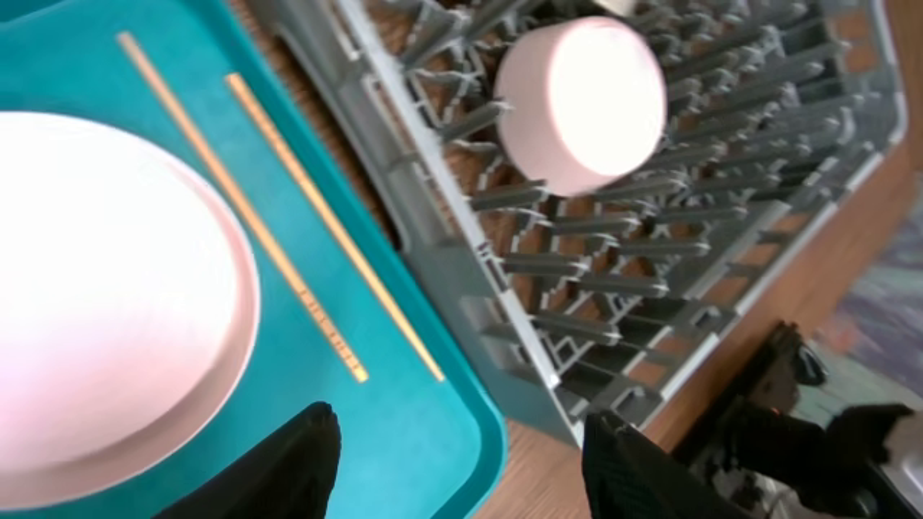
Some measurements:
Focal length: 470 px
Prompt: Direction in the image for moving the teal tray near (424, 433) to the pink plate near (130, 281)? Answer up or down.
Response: up

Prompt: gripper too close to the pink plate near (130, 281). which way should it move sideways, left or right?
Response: right

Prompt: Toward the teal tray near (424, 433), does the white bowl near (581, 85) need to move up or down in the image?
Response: down

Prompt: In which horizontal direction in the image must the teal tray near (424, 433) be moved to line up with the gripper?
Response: right

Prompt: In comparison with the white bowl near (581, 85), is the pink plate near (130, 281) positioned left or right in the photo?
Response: left

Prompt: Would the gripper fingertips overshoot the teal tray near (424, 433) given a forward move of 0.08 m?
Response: no

